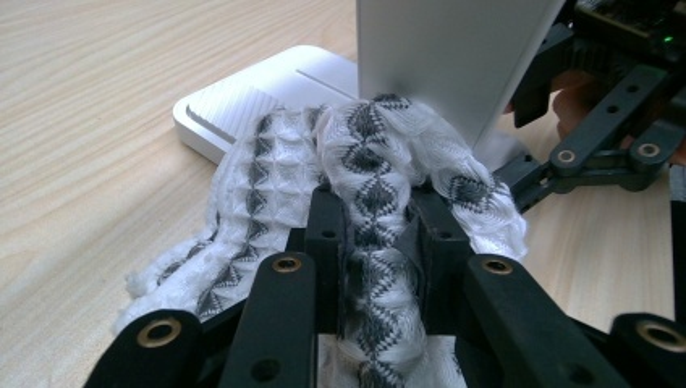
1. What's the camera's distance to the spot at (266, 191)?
Close to 11.6 centimeters.
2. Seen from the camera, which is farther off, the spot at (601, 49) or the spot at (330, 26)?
I'd go with the spot at (330, 26).
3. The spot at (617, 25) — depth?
The camera is 12.9 centimeters from the spot at (617, 25).
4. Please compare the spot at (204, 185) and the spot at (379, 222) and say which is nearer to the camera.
The spot at (379, 222) is closer to the camera.
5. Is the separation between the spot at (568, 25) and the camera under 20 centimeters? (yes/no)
Yes.
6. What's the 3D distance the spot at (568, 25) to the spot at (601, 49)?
roughly 1.8 centimeters
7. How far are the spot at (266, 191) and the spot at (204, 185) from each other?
They're about 6.9 centimeters apart.
